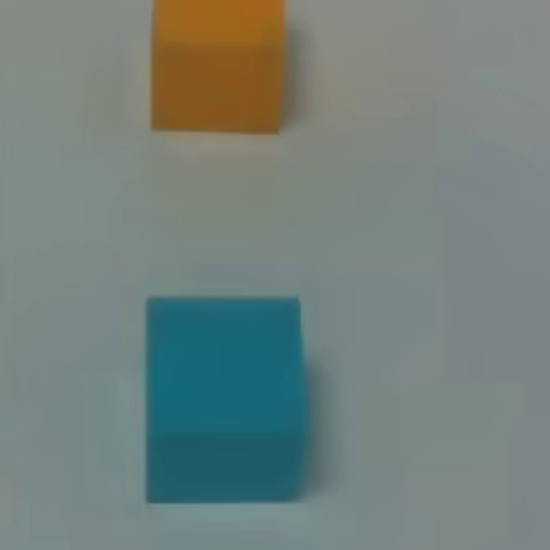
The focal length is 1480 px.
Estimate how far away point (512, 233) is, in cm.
44.7
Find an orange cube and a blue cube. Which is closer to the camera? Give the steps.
Orange cube: at (218, 40), depth ≈ 44.1 cm
Blue cube: at (223, 397), depth ≈ 36.7 cm
Comparison: 36.7 < 44.1
Closer to the camera: blue cube
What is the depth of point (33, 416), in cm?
40.8
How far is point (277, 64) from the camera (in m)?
0.447
